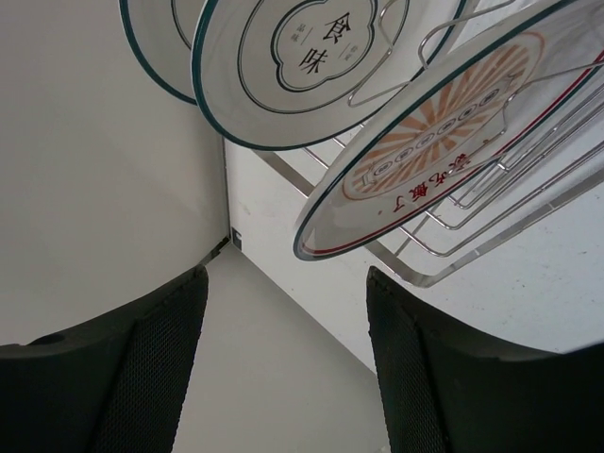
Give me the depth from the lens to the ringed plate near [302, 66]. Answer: 0.223 m
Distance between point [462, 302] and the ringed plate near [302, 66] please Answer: 0.374 m
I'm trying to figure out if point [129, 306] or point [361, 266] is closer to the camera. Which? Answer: point [129, 306]
